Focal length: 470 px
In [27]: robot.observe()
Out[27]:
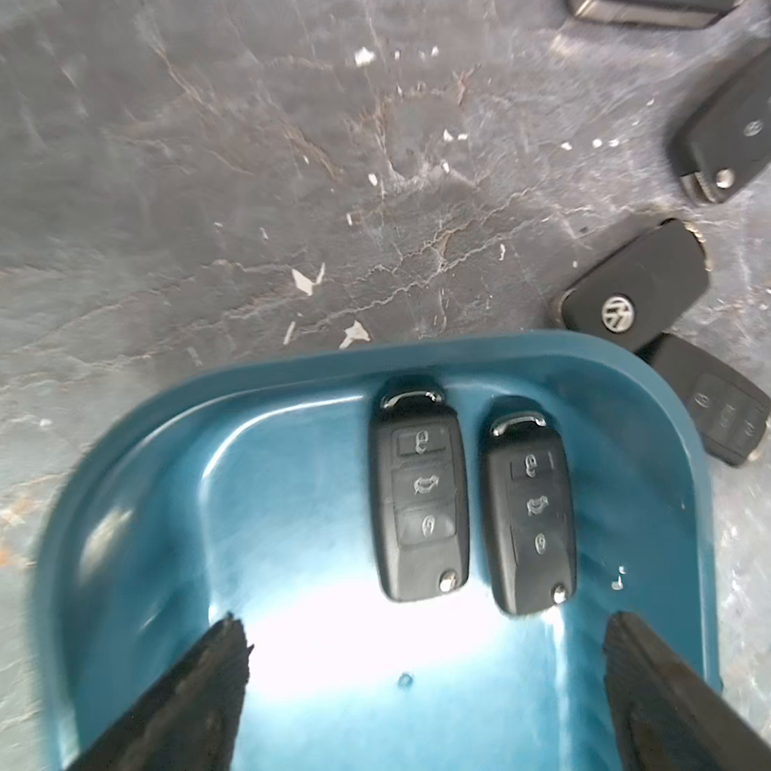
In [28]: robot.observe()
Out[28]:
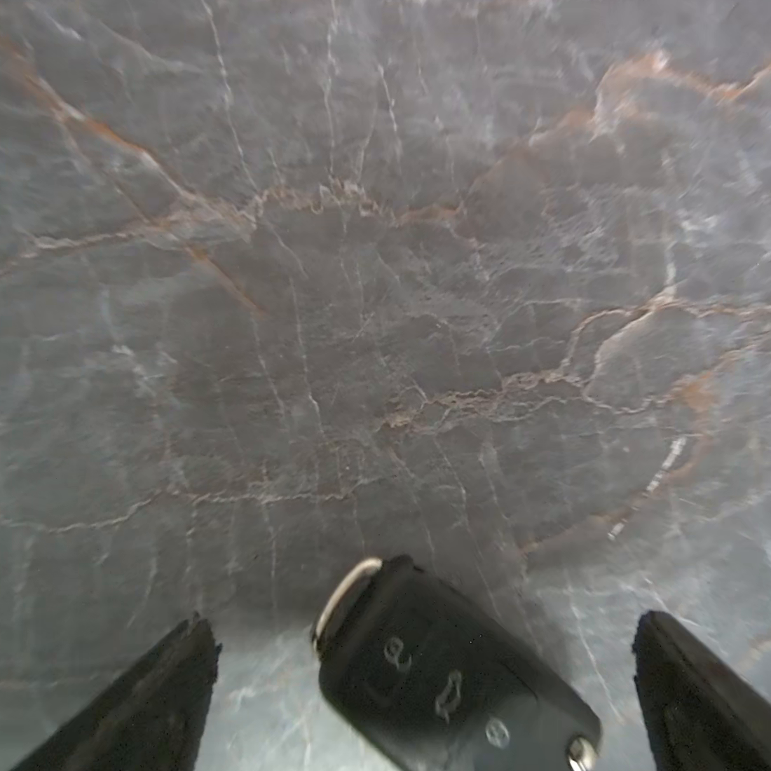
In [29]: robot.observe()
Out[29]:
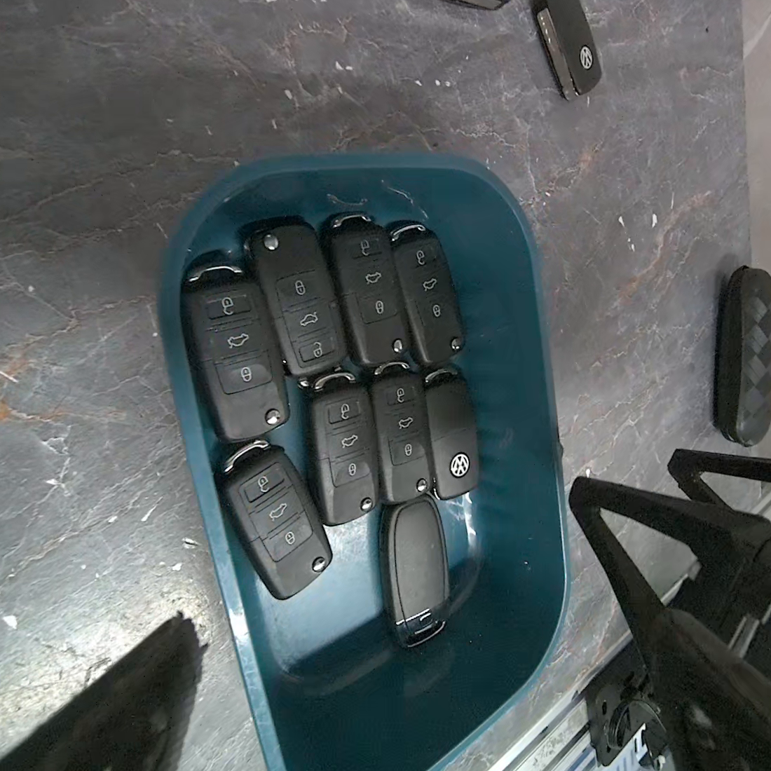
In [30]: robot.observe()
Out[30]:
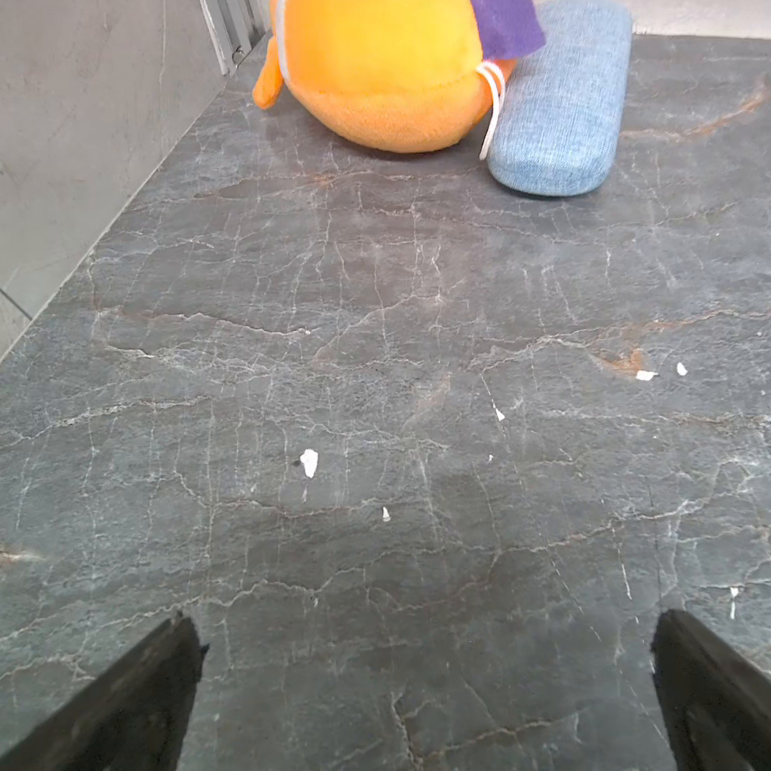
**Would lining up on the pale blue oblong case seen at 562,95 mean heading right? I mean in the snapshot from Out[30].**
yes

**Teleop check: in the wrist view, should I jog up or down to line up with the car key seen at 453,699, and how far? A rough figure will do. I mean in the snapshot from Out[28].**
In the tool frame, the car key seen at 453,699's up/down displacement from the approach line is 1 centimeter down.

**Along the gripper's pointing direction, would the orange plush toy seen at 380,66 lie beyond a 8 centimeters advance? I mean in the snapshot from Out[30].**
yes

